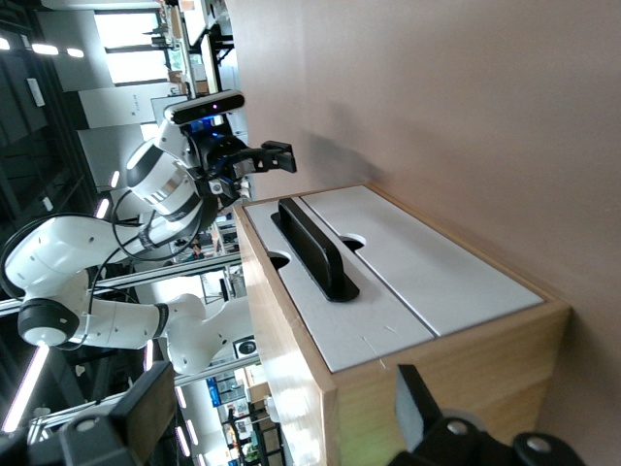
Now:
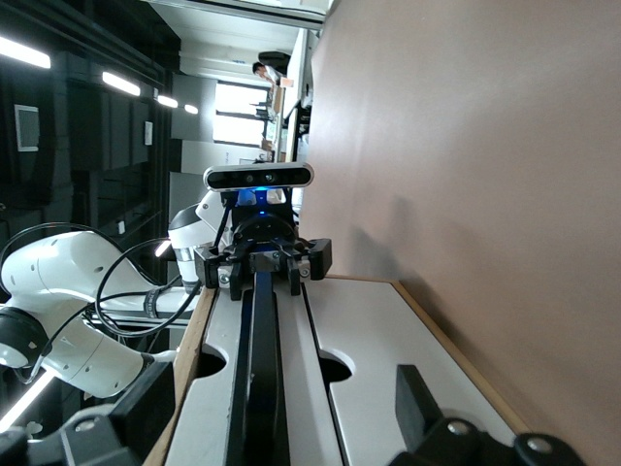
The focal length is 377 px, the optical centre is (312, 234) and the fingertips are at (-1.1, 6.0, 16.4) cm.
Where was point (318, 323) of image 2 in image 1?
[329, 222]
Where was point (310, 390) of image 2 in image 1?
[345, 256]
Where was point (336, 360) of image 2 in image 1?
[351, 240]
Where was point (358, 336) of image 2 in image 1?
[358, 222]
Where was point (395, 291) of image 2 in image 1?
[368, 189]
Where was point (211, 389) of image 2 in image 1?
[292, 271]
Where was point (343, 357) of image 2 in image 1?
[354, 237]
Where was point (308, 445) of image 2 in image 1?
[360, 278]
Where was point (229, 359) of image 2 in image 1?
[290, 255]
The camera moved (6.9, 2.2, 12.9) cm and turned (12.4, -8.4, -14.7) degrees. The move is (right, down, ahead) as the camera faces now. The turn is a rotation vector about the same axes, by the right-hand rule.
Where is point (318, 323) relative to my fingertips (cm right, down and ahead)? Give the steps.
Same point in image 1: (329, 222)
Lens distortion: small
Without the rotation = (329, 222) rotated by (-12.4, 8.4, 14.7) degrees = (377, 316)
Disparity in x = 377 − 318 = 59 px
Pixels from centre = 377 − 312 = 65 px
Depth = (focal length × move right − pixels from centre × move ahead) / disparity = (377 × 6.9 − 65 × 12.9) / 59 = (2601.3 − 838.5) / 59 = 1762.8 / 59 = 29.9 cm
Right of the camera = (x − centre x) × depth / focal length = (318 − 312) × 29.9 / 377 = 0.5 cm
Down from the camera = (y − centre y) × depth / focal length = (323 − 234) × 29.9 / 377 = 7.1 cm
From the fingertips = (right, down, depth) − fingertips = (0.5, 7.1, 29.9) − (-1.1, 6.0, 16.4) = (1.6, 1.1, 13.5) cm
Would closing now pinch that exact spot? no
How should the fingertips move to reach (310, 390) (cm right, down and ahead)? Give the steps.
Same point in image 1: (345, 256)
Lens distortion: small
Without the rotation = (345, 256) rotated by (-12.4, 8.4, 14.7) degrees = (386, 357)
Disparity in x = 386 − 310 = 76 px
Pixels from centre = 386 − 312 = 74 px
Depth = (focal length × move right − pixels from centre × move ahead) / disparity = (377 × 6.9 − 74 × 12.9) / 76 = (2601.3 − 954.6) / 76 = 1646.7 / 76 = 21.7 cm
Right of the camera = (x − centre x) × depth / focal length = (310 − 312) × 21.7 / 377 = -0.1 cm
Down from the camera = (y − centre y) × depth / focal length = (390 − 234) × 21.7 / 377 = 9.0 cm
From the fingertips = (right, down, depth) − fingertips = (-0.1, 9.0, 21.7) − (-1.1, 6.0, 16.4) = (1.0, 3.0, 5.3) cm
Would closing now pinch that exact spot? no
